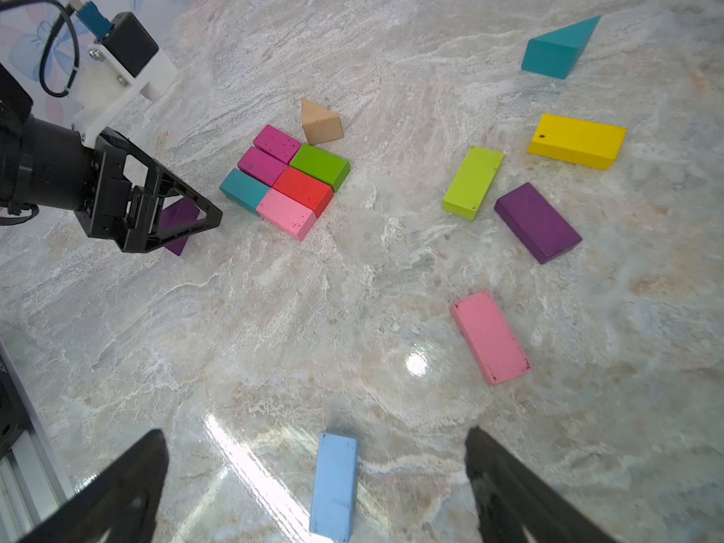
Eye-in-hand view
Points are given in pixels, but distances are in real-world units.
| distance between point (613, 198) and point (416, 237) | 15.8 cm. |
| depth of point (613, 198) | 28.0 cm. |
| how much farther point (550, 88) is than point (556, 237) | 6.6 cm. |
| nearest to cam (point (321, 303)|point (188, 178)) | Point (321, 303). |
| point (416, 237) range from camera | 29.1 cm. |
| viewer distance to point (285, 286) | 29.2 cm. |
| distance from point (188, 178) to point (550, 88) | 40.8 cm. |
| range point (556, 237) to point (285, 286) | 23.1 cm. |
